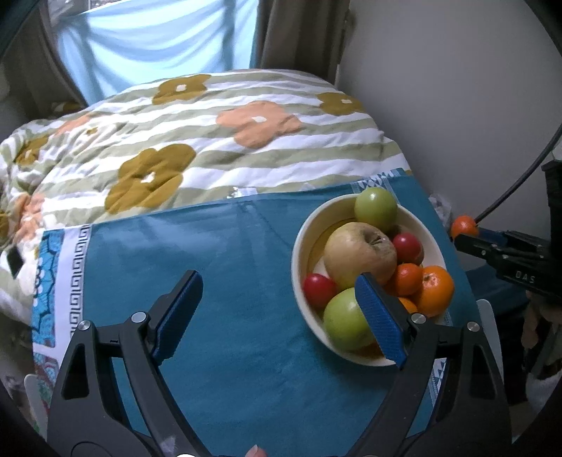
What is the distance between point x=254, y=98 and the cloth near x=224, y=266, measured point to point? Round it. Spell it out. Thirty inches
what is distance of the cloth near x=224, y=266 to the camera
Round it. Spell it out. Nine inches
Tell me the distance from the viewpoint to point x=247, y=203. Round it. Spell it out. Eleven inches
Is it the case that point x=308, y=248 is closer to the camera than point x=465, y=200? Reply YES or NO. YES
